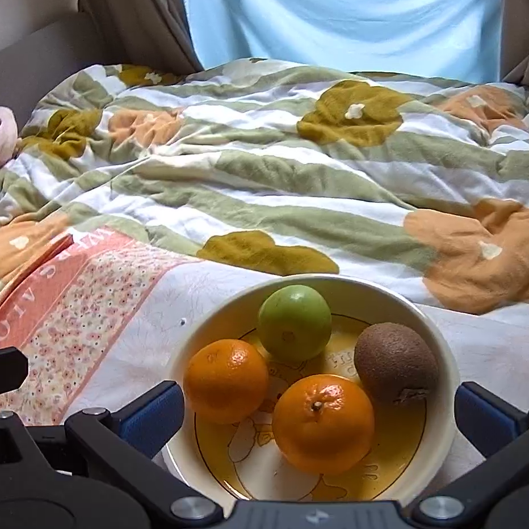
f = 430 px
On the image's horizontal axis, does the brown kiwi fall left or right of the green apple? -> right
As the image shows it, is the green apple left or right of the cream bowl at pixel [446, 356]? -> left
is the green apple too wide for a gripper opening of 10cm? Answer yes or no. -> no
Is the width of the brown kiwi shorter than 3cm? Answer yes or no. -> no
